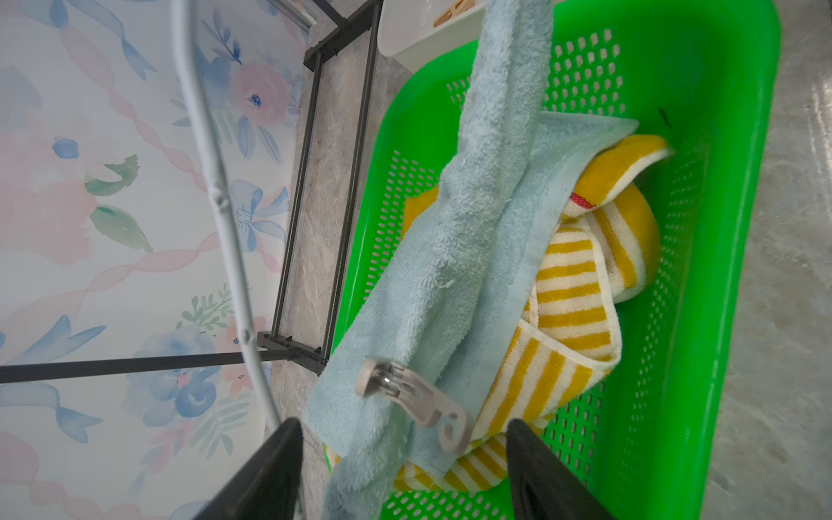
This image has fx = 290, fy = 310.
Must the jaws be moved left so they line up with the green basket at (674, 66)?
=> Nope
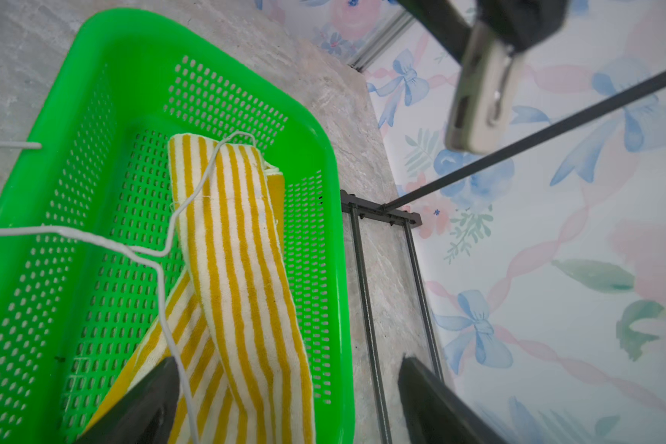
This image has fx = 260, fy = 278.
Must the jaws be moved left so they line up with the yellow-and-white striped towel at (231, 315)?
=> Yep
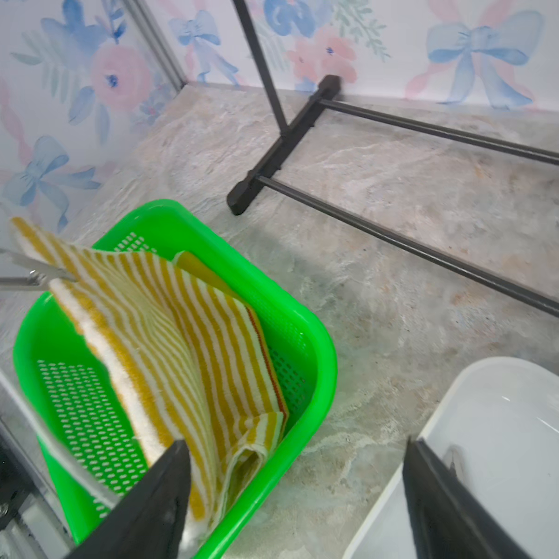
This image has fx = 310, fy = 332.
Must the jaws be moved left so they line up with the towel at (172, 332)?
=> Yep
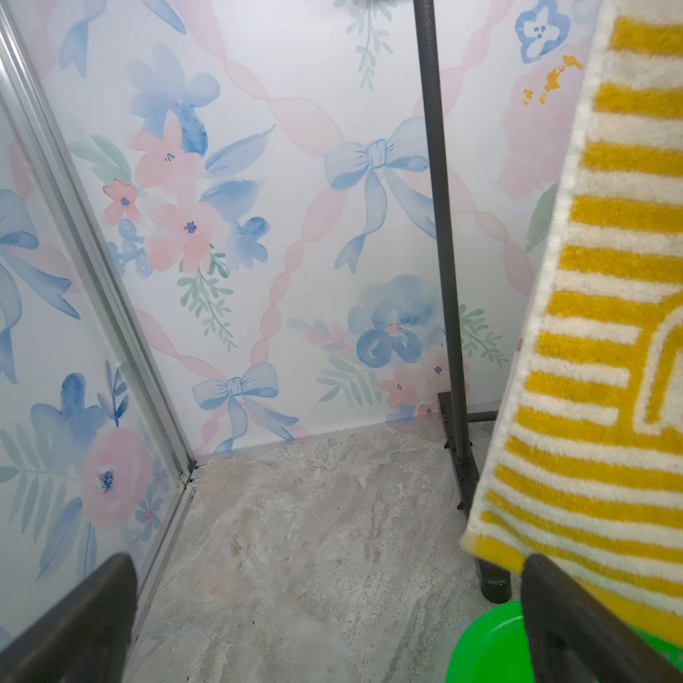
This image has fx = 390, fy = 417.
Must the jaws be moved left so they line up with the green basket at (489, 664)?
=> Nope
